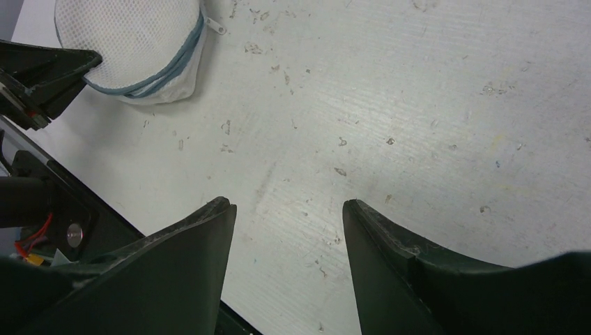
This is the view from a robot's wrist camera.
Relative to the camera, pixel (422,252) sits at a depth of 8 centimeters.
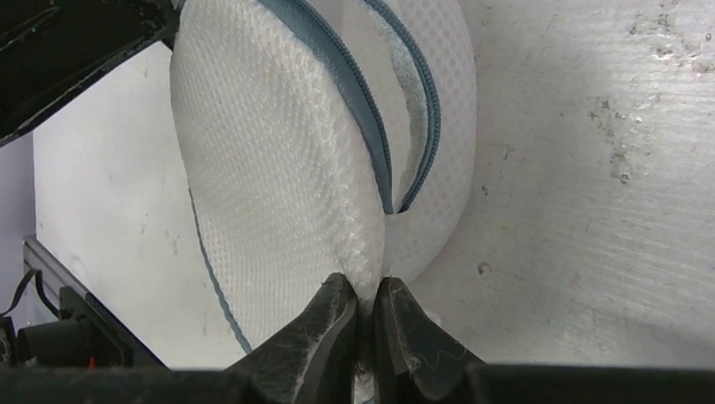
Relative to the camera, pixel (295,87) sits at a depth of 13 centimeters.
